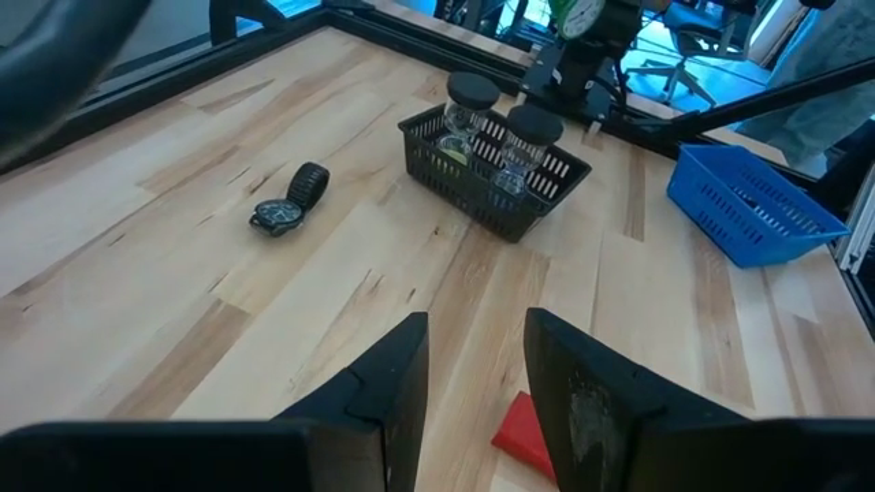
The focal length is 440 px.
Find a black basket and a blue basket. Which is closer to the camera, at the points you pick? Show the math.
Black basket: pixel (509, 213), depth ≈ 37.6 cm
Blue basket: pixel (721, 205), depth ≈ 46.1 cm
Depths: 37.6 < 46.1
Answer: black basket
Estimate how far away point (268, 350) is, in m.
0.277
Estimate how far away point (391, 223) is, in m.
0.383
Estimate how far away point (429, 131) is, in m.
0.440
